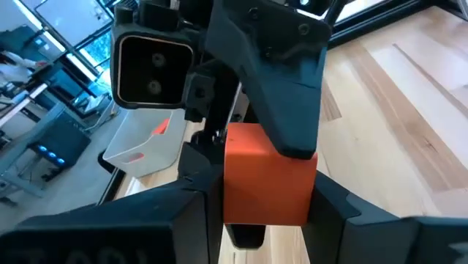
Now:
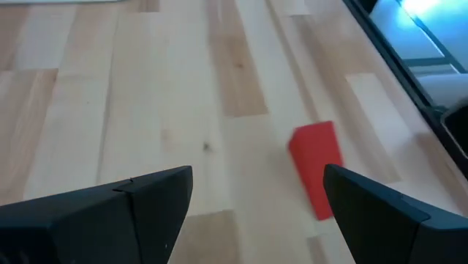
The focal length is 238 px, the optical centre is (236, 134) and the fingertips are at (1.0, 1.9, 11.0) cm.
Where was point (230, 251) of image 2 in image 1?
out of view
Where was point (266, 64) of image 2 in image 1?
[456, 138]
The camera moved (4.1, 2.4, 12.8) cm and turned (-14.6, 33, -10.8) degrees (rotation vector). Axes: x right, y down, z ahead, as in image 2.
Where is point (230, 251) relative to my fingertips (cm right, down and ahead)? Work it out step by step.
Same point in image 1: out of view, so can't triangulate
Depth ≈ 15.2 cm
Right of the camera = (x - centre x) · depth / focal length = (230 - 236) · 15.2 / 238 = -0.4 cm
Down from the camera = (y - centre y) · depth / focal length = (251 - 134) · 15.2 / 238 = 7.5 cm
From the fingertips = (right, down, depth) - fingertips = (-0.4, 7.5, 15.2) - (1.0, 1.9, 11.0) = (-1.4, 5.6, 4.2) cm
Is that point where the fingertips would close? no
